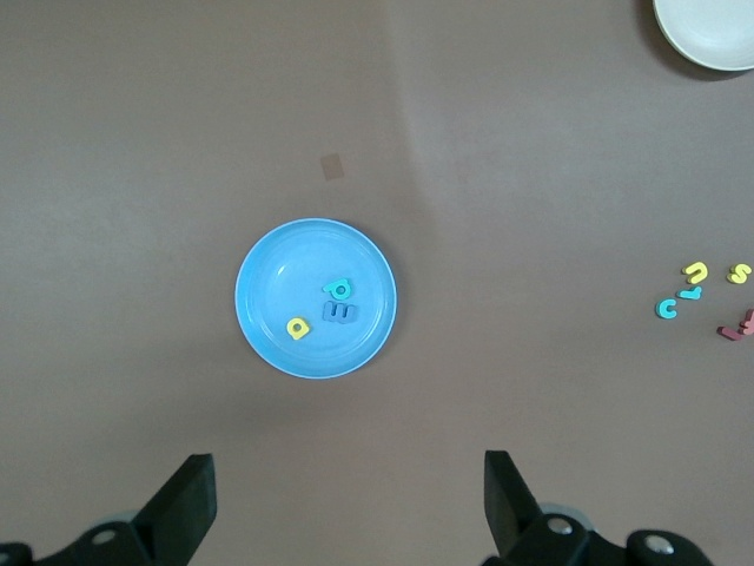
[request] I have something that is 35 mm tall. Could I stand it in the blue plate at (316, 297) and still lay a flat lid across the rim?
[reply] no
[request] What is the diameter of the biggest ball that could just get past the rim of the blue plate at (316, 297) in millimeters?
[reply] 186 mm
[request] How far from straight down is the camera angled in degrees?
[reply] 6°
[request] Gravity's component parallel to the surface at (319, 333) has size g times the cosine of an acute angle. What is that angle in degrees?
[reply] 88°
